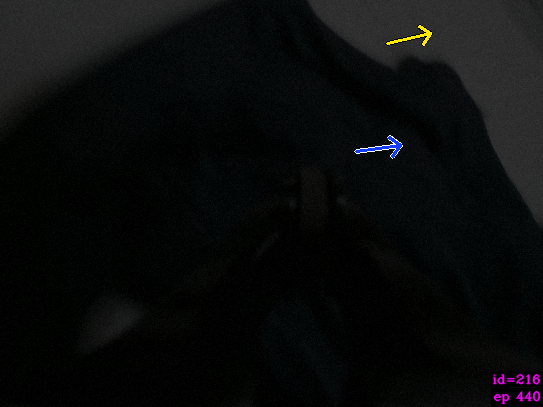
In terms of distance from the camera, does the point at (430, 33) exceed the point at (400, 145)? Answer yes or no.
yes

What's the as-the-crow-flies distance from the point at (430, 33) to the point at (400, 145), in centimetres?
13 centimetres

